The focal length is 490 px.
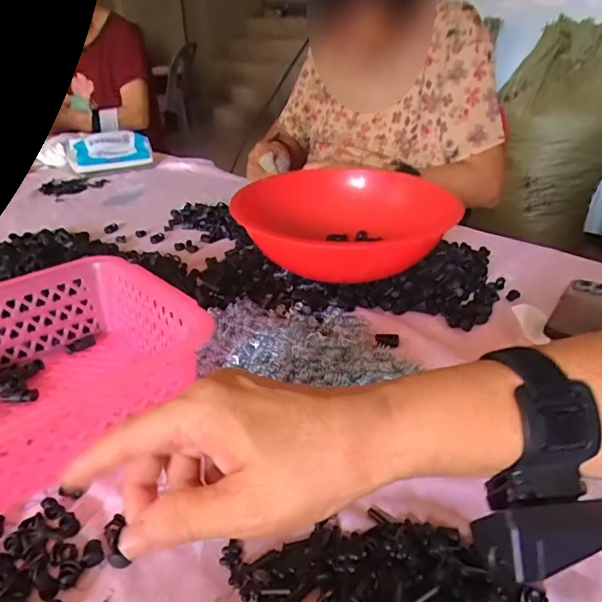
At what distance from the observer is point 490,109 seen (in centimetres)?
82.1

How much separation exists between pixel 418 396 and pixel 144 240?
58.1 centimetres

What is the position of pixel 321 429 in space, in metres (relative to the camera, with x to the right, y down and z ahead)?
(0.008, 0.052, 0.199)

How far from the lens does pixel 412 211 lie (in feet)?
1.873

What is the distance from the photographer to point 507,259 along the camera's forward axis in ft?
2.010

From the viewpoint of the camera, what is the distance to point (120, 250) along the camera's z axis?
66.8 cm

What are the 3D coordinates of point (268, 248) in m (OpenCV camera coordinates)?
(-0.033, -0.052, 0.488)

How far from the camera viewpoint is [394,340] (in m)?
0.464

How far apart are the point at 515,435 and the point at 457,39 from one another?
0.774 metres

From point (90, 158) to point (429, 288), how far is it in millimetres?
801

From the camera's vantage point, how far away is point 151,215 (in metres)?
0.794

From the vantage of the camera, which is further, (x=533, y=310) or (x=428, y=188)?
(x=428, y=188)

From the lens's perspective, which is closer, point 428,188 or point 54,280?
point 54,280

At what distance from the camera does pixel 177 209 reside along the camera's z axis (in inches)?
32.04

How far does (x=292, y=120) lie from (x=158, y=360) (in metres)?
0.869

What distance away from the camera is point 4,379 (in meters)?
0.418

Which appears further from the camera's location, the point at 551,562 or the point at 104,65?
the point at 104,65

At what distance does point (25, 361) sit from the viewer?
0.445 m

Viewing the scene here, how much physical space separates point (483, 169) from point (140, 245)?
565mm

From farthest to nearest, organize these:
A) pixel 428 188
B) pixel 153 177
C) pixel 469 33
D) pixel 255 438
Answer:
1. pixel 153 177
2. pixel 469 33
3. pixel 428 188
4. pixel 255 438

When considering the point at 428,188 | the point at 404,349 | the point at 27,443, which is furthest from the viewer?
the point at 428,188

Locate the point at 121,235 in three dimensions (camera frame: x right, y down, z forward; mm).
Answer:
(-262, -95, 718)
